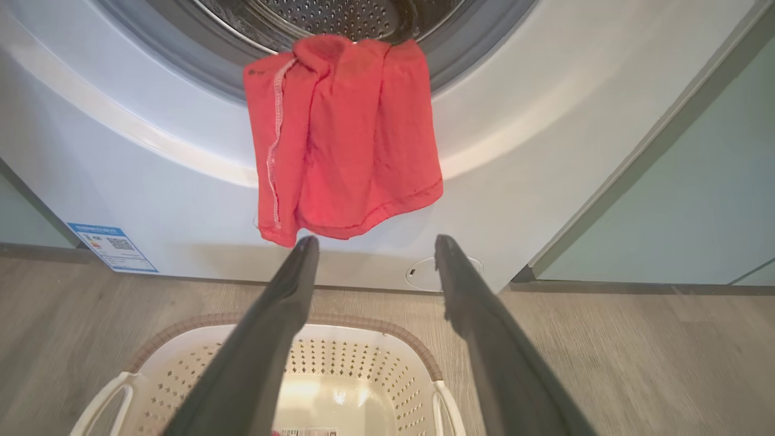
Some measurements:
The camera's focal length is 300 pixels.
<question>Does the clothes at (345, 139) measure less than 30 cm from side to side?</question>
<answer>Yes.</answer>
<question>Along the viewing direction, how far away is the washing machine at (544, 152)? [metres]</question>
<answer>0.267 m.</answer>
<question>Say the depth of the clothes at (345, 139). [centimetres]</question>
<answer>24.3 cm.</answer>
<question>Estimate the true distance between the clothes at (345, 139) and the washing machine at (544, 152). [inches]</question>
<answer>6.9 in.</answer>
